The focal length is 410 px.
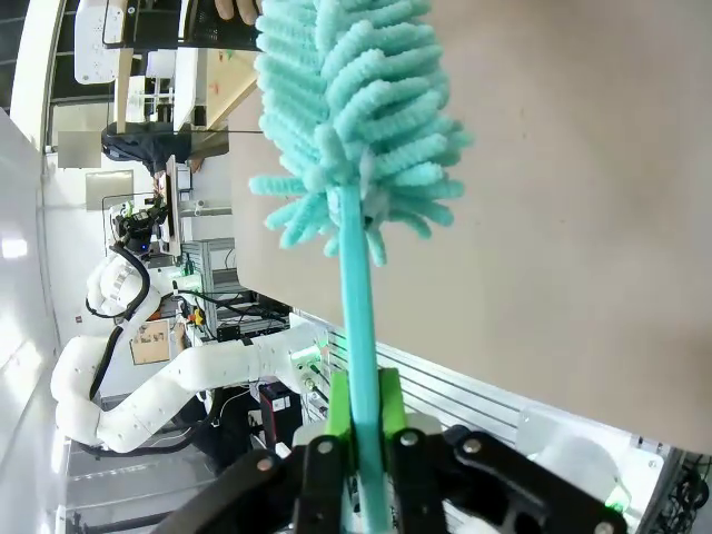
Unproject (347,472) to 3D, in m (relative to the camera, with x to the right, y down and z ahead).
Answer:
(0.000, 0.052, 0.101)

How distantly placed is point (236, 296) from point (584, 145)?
2.382 meters

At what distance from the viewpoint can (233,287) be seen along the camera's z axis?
247.2 cm

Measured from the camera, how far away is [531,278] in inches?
15.68

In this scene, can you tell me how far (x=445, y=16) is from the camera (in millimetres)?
434

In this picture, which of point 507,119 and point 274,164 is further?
point 274,164

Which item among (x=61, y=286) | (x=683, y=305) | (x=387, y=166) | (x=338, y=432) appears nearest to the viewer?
(x=338, y=432)

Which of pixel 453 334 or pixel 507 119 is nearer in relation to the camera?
pixel 507 119

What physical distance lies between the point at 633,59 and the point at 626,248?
0.544 feet

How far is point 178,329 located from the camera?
312.6cm

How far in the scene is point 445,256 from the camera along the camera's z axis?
0.522 meters

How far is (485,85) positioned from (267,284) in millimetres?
737

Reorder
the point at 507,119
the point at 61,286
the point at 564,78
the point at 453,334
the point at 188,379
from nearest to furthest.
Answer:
1. the point at 564,78
2. the point at 507,119
3. the point at 453,334
4. the point at 188,379
5. the point at 61,286

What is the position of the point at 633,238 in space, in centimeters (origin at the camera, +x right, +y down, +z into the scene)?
(24.3, -3.5, 28.4)

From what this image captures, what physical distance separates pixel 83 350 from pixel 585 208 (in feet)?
3.526

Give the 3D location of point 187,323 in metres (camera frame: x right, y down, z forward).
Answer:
(-1.187, 0.325, 2.822)

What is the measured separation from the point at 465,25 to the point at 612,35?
0.203 m

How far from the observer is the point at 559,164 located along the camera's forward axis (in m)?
0.343

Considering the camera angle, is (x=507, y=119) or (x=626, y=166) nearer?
(x=626, y=166)

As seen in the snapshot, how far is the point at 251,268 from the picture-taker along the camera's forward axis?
108.4 cm

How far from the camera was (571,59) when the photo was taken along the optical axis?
0.983 ft

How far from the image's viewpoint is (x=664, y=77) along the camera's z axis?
0.220m

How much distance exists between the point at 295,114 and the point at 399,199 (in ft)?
0.172
